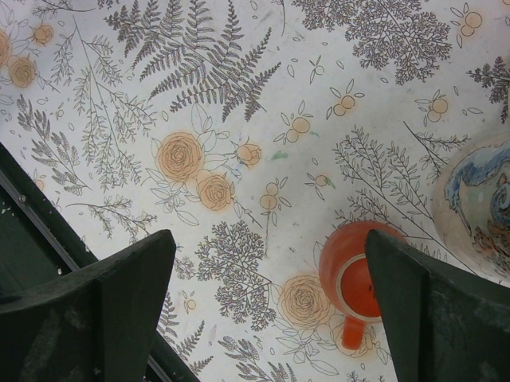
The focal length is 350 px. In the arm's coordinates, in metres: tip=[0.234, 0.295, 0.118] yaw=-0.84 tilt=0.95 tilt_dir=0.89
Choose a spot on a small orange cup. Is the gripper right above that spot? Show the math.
Small orange cup: at (350, 274)
Going straight down, the gripper lands at: (304, 228)
Error right in the picture ~ 0.033 m
Error up in the picture ~ -0.023 m
Picture right, in the arm's axes = (cos(yaw), sin(yaw)) = (cos(-0.84), sin(-0.84)) = (0.667, -0.745)
Picture up, in the arm's axes = (-sin(yaw), cos(yaw)) = (0.745, 0.667)
Move = error right * picture right + error up * picture up = 0.033 * (0.667, -0.745) + (-0.023) * (0.745, 0.667) = (0.005, -0.040) m
Target = tip + move = (0.234, 0.295) + (0.005, -0.040) = (0.239, 0.255) m
Length of the move = sqrt(0.005**2 + (-0.040)**2) = 0.040 m
Lined up (within 0.02 m)? 0.040 >= 0.02, so no
